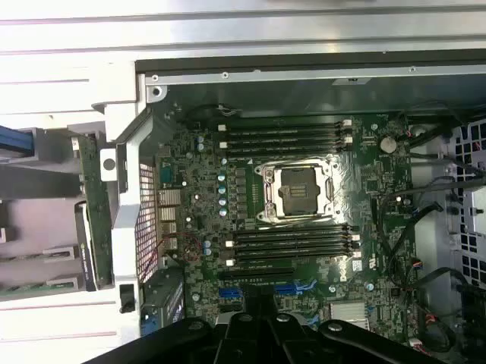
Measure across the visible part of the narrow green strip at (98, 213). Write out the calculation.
Actual size ≈ 16.4 cm
Edges: (89, 135), (107, 286)
Size in the image = √((107 − 89)² + (286 − 135)²) = 152 px
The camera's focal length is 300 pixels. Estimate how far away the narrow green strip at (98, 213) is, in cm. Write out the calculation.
Depth = focal length × actual size / size in the image = 300 × 16.4 / 152 = 32.4 cm
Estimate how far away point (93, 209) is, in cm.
30.5
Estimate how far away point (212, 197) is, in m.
0.360
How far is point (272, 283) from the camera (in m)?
0.358
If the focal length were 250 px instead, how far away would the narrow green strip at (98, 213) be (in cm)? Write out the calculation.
Depth = focal length × actual size / size in the image = 250 × 16.4 / 152 = 27.0 cm
